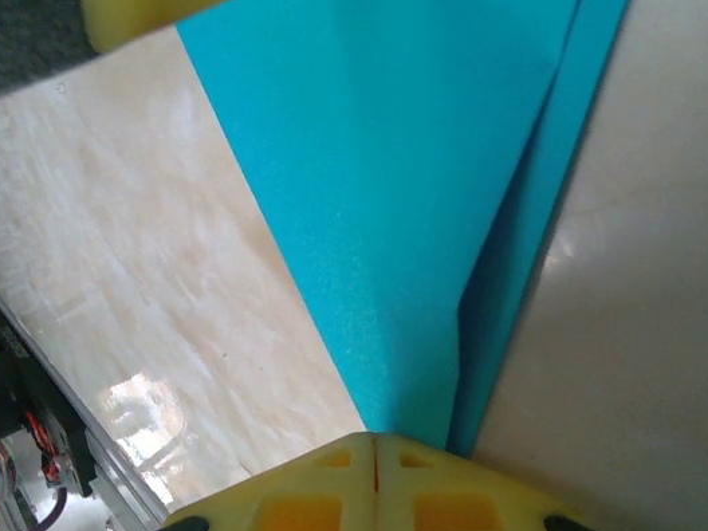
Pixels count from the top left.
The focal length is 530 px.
Q: What is the Euclidean distance between point column 66, row 6 and point column 224, row 160?
A. 125 millimeters B. 425 millimeters C. 68 millimeters D. 231 millimeters
A: C.
Q: Does point column 66, row 6 fall at a range of less than 17 millimeters from the camera?
A. No B. Yes
A: A.
Q: Along the viewing direction, how far away is point column 16, row 153?
A. 452 millimeters B. 216 millimeters C. 943 millimeters
A: B.
Q: Measure the straight-line distance from point column 173, row 374 to point column 16, row 153.
A. 122 millimeters B. 176 millimeters
A: A.
